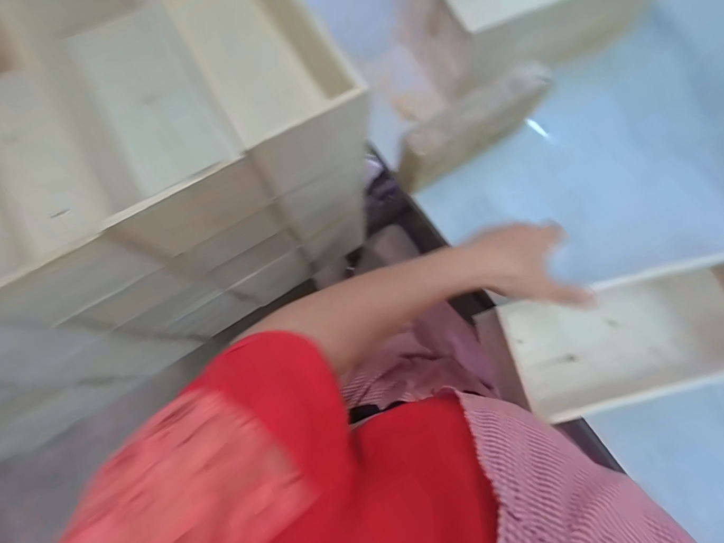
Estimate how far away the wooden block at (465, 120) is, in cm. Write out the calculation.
Edge pixels: (396, 173), (552, 75)
Actual size: about 24.9 cm
Apparent size = sqrt((552 - 396)^2 + (173 - 75)^2) = 184 px
Focal length: about 350 px
Distance = focal length * actual size / apparent size = 350 * 24.9 / 184 = 47.4 cm
